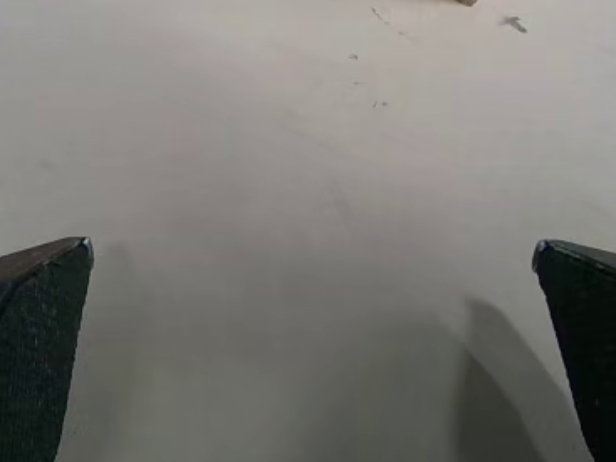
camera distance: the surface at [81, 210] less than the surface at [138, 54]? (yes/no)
yes
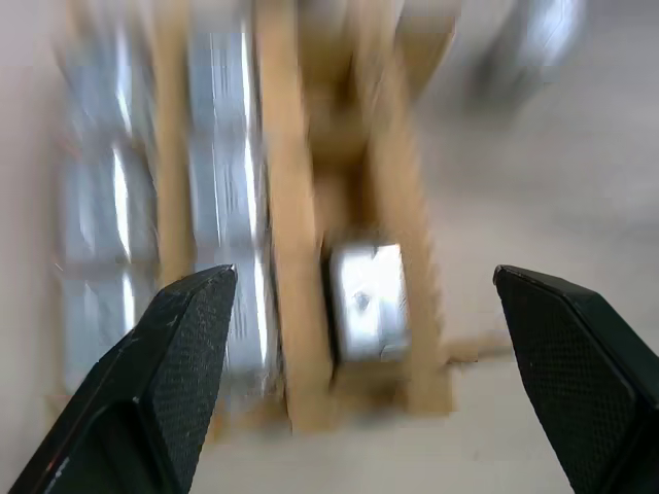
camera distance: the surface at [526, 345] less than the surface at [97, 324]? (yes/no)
yes
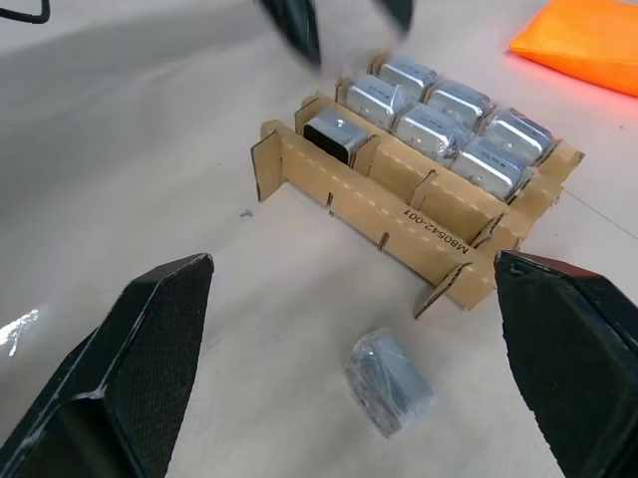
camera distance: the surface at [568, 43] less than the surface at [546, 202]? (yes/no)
no
